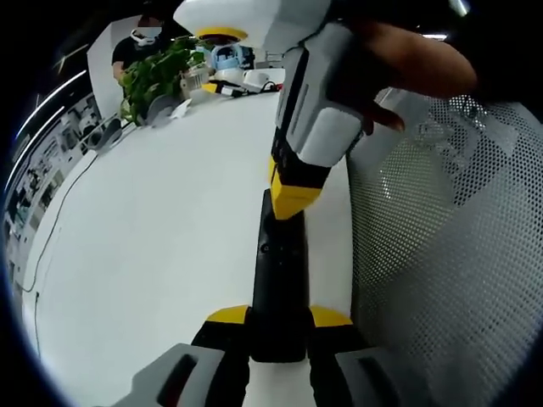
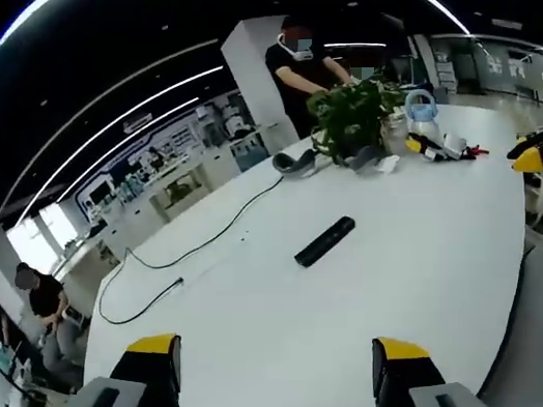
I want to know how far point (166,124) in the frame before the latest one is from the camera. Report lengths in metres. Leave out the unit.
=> 0.368
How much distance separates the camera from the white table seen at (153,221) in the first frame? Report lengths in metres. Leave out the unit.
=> 0.176
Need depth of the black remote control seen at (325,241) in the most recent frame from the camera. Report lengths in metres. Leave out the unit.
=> 0.422
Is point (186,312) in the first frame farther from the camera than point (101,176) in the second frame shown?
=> no
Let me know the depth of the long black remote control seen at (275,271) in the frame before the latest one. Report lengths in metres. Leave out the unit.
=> 0.125
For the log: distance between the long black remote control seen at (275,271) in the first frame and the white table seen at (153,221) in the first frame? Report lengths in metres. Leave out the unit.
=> 0.162
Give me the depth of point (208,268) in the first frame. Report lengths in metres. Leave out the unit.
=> 0.144
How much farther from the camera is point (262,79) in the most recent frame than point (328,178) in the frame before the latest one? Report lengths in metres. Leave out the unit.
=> 2.388
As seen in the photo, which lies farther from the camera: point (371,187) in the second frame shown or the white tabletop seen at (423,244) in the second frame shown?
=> point (371,187) in the second frame shown
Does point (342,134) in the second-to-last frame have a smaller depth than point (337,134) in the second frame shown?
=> yes
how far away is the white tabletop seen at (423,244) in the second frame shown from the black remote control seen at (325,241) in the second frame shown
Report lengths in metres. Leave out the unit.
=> 0.193
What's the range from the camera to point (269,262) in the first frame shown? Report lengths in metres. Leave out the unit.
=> 0.129
